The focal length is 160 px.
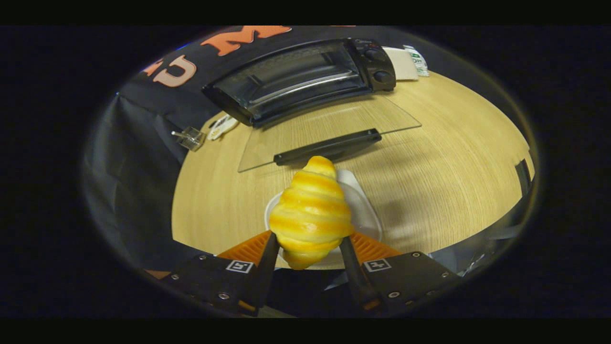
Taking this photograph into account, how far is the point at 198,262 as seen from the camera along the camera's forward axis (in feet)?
0.198

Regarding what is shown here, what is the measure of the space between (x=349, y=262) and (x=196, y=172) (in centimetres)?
61.6

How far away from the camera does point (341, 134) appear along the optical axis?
10.29 inches

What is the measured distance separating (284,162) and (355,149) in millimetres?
105

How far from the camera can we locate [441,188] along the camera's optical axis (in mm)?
150

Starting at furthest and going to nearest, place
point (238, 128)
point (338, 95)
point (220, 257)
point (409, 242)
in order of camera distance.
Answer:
point (238, 128)
point (338, 95)
point (409, 242)
point (220, 257)

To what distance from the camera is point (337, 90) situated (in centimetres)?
27.8

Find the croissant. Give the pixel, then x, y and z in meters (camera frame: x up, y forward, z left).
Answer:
(310,210), at (-0.027, 0.112, -0.001)

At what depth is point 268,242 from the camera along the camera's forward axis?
4.43 inches

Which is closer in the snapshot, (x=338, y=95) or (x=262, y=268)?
(x=262, y=268)

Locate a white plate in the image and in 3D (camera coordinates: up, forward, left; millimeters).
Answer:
(365, 210), at (-47, 186, -71)

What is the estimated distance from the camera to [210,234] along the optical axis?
0.309 meters

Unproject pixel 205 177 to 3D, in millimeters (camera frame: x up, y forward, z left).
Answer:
(3, 430, 340)

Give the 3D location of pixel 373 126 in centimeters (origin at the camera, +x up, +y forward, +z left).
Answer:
(10.2, 24.0, -11.1)

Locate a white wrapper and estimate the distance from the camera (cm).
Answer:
(223, 126), 50.4 cm

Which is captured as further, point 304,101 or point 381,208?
point 304,101

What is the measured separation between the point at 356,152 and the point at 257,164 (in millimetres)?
208

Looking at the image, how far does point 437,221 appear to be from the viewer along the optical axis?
0.138 m

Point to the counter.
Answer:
(453,157)

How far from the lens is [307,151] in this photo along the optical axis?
0.690 feet

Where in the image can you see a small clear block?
[191,139]

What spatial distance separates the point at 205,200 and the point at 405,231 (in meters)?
0.475

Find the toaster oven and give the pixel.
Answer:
[300, 79]
